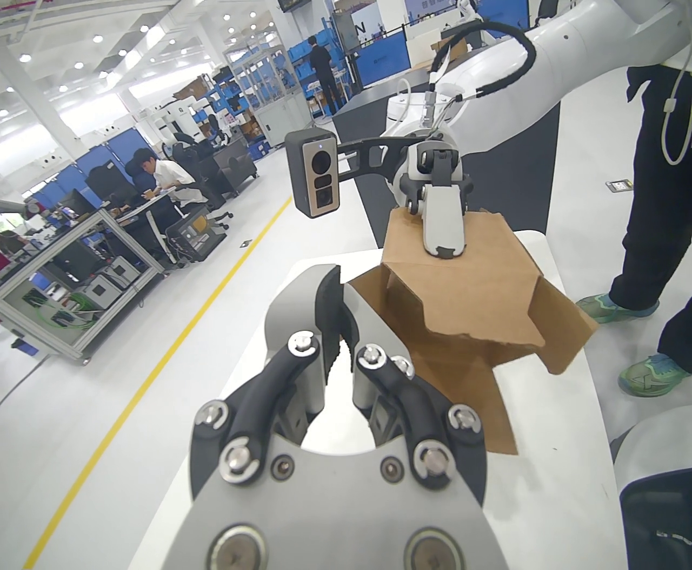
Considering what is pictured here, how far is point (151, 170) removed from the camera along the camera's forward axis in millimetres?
2757

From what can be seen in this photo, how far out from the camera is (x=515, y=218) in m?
1.037

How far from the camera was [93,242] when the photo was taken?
2822 mm

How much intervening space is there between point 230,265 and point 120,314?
136.8 cm

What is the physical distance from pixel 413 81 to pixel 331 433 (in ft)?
3.664

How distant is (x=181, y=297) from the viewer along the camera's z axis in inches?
93.76

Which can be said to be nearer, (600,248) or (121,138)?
(600,248)

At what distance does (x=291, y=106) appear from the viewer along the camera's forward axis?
508.7cm

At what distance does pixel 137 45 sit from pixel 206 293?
20.675 feet

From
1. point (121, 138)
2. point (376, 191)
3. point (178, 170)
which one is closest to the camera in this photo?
point (376, 191)

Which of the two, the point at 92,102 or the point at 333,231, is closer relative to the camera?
the point at 333,231

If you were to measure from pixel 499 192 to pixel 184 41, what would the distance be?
24.663ft

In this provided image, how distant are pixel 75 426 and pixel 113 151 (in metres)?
4.174

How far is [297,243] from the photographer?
226.5cm

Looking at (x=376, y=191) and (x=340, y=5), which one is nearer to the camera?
(x=376, y=191)

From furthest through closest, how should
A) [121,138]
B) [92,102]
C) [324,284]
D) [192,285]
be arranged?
[92,102]
[121,138]
[192,285]
[324,284]

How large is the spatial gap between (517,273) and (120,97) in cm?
757.9

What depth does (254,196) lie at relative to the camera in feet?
12.456

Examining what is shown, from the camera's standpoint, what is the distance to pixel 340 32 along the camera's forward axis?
5008mm

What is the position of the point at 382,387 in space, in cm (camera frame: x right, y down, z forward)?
(1.3, 3.0, 7.7)

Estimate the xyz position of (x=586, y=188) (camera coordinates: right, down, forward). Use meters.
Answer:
(1.513, -0.610, 1.462)

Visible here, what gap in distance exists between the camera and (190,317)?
2.077 metres

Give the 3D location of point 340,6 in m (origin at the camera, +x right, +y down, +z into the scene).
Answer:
(0.056, -5.947, 5.017)
